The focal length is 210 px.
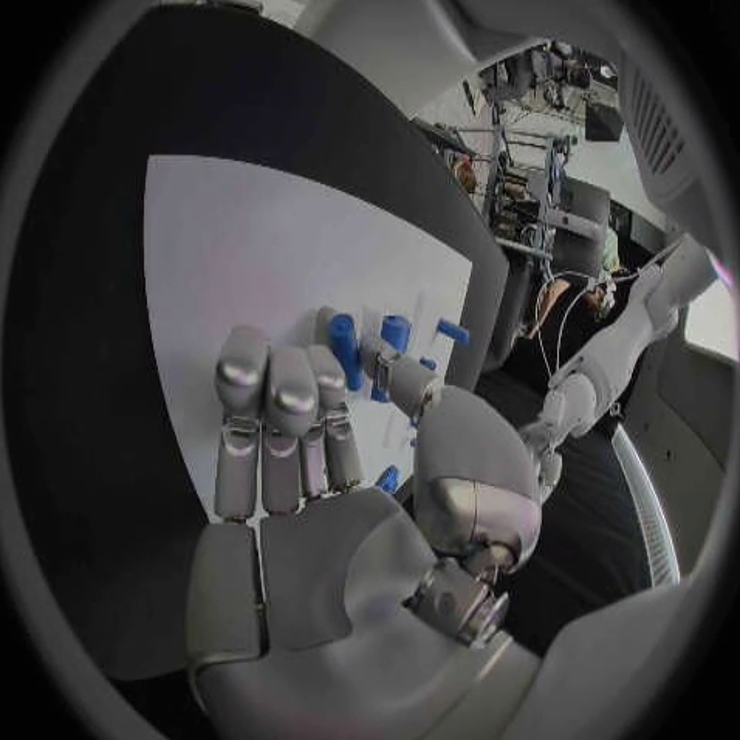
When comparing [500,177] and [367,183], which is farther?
[500,177]

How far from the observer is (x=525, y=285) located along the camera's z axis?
3.705ft

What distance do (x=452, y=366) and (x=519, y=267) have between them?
118.9 cm

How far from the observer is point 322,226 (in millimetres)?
117

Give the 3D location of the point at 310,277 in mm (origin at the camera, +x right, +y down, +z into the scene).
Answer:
(-38, -47, 124)

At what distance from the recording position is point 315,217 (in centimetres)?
11.1

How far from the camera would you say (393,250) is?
6.60 inches

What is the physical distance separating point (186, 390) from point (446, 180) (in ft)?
0.937

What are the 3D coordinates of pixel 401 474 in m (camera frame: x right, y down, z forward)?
(0.064, 0.167, 0.393)

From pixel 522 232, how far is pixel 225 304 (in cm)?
185.0

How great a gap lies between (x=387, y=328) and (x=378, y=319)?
0.085 feet

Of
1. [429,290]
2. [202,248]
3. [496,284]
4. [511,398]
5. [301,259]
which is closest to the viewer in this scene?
[202,248]

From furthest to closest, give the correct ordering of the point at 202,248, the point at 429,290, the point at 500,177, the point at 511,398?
1. the point at 511,398
2. the point at 500,177
3. the point at 429,290
4. the point at 202,248

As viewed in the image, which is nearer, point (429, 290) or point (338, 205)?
point (338, 205)

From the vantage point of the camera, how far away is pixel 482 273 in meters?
0.366

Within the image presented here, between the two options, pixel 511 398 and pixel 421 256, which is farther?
pixel 511 398

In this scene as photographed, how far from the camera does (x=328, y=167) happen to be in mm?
106

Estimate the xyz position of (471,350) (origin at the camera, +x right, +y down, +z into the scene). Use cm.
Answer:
(25.1, -3.8, 47.8)

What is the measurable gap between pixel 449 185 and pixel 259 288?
23.2cm

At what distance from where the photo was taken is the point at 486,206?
0.982 metres

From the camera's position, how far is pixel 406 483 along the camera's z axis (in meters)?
0.454

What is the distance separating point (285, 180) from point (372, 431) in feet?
0.708

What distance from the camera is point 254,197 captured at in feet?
0.273
